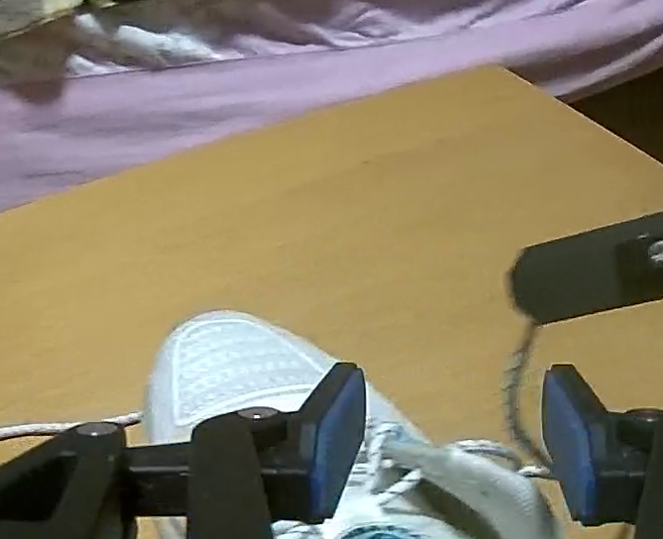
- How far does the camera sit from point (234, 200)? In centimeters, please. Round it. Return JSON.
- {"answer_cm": 47}
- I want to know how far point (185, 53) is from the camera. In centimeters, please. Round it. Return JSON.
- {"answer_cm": 57}
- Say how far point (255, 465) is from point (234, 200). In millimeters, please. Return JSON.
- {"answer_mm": 387}
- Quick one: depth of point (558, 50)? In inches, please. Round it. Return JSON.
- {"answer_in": 29}
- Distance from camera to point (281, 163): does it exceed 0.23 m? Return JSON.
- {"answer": true}
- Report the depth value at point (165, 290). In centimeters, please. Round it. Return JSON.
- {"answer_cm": 41}
